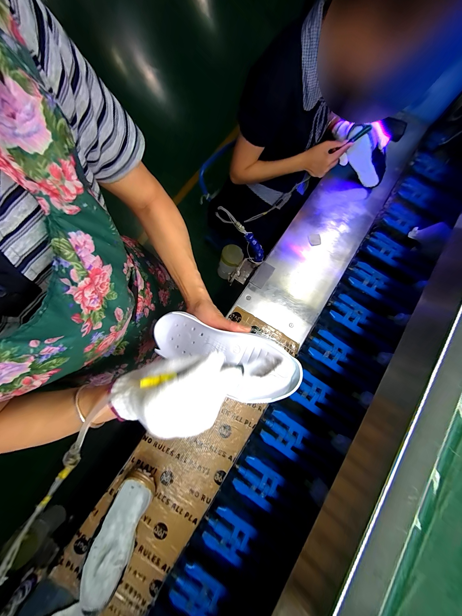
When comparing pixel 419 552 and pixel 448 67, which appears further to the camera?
pixel 448 67

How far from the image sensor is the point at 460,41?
71.7 centimetres

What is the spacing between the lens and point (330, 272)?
69.9 cm

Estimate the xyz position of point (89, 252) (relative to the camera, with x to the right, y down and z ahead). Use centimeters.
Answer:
(-14.1, -5.6, 21.6)

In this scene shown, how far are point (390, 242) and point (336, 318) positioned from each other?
0.36 m

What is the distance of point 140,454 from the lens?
1.845 feet

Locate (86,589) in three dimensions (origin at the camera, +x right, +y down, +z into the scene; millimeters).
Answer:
(-316, 615, 474)

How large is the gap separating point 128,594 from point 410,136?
171.5 cm

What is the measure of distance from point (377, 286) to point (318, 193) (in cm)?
39.0

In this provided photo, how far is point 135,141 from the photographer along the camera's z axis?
0.26 metres

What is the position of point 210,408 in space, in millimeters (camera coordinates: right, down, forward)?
(-24, 118, 253)

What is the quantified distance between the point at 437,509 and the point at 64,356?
0.41 m

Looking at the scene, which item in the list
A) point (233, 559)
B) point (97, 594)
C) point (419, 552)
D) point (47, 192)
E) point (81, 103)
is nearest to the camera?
point (47, 192)

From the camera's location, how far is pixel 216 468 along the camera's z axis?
56.2 cm

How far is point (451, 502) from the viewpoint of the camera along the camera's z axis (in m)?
0.23

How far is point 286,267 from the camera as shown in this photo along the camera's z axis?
70.5 cm

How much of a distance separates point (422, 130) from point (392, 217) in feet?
1.31

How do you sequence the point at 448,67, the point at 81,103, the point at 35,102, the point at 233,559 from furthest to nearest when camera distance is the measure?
the point at 448,67
the point at 233,559
the point at 81,103
the point at 35,102

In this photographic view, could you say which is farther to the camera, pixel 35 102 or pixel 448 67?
pixel 448 67

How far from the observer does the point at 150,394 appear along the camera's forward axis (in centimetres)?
22.0

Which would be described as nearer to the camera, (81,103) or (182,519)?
(81,103)

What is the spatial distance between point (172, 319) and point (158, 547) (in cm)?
58.8

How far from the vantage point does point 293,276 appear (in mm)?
700
